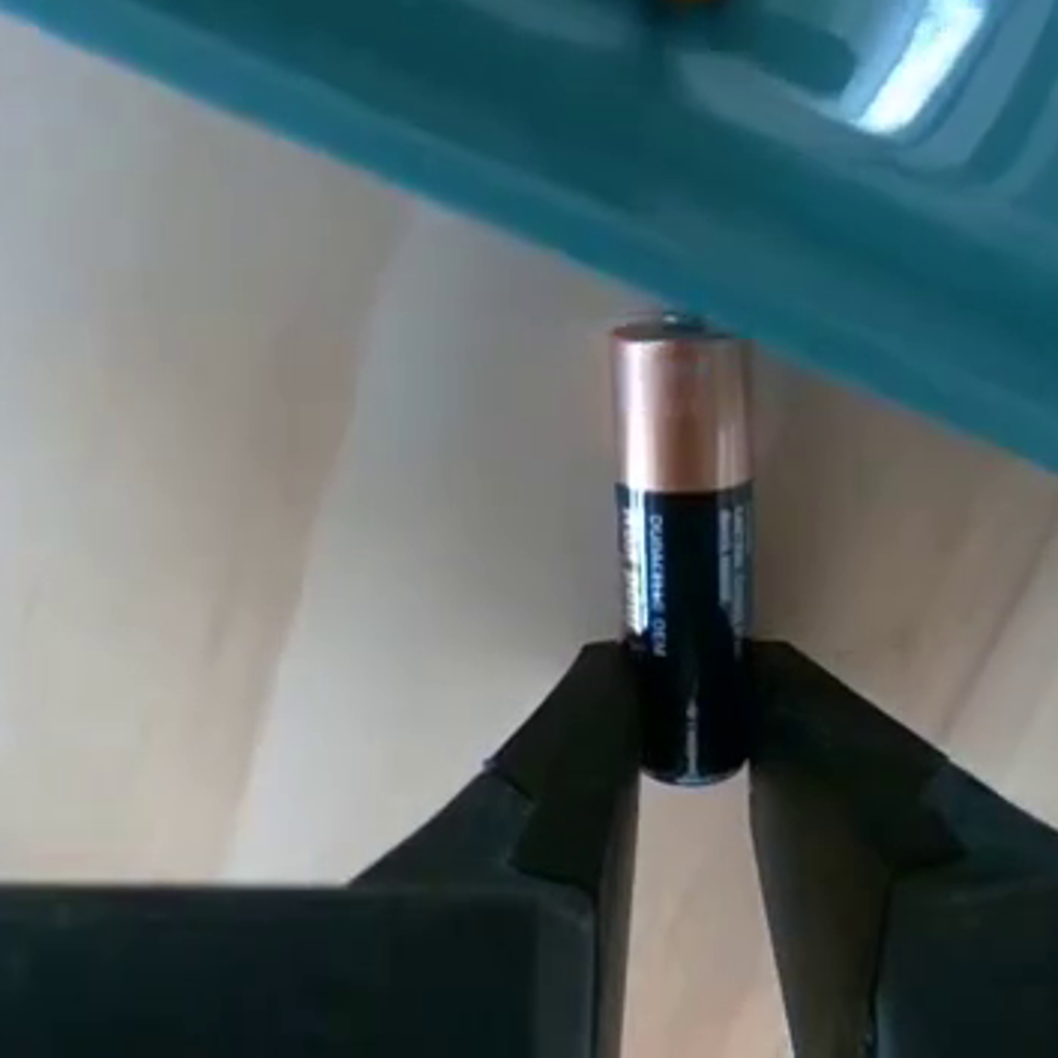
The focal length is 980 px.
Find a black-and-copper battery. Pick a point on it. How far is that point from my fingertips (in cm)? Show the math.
Where the fingertips would meet: at (675, 694), depth ≈ 10.9 cm
Black-and-copper battery: at (675, 358), depth ≈ 8.8 cm
Forward = object depth - fingertip depth = 8.8 - 10.9 = -2.1 cm
Right of the fingertips ≈ -0.2 cm
Down from the fingertips ≈ -3.4 cm
Total distance = √(forward² + right² + down²) = √((-2.1)² + (-0.2)² + (-3.4)²) = 4.0 cm
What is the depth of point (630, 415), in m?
0.091
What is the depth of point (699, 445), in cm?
9.0
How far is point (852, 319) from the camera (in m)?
0.094
